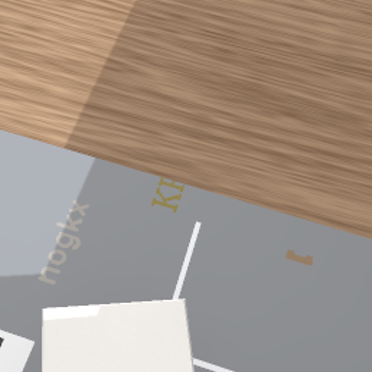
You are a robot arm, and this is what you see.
1. ok so the point at (326, 123) and the book at (123, 234), which one is further away from the camera in this shot
the point at (326, 123)
2. Is the point at (256, 306) more in the foreground than the point at (335, 143)? Reply YES or NO.
YES
3. Need the farther of the point at (359, 94) and the point at (51, 155) from the camera.
the point at (359, 94)
4. What's the camera depth reading for the point at (52, 310)?
roughly 12.2 centimetres
5. Camera distance of the point at (120, 139)?
roughly 19.1 centimetres
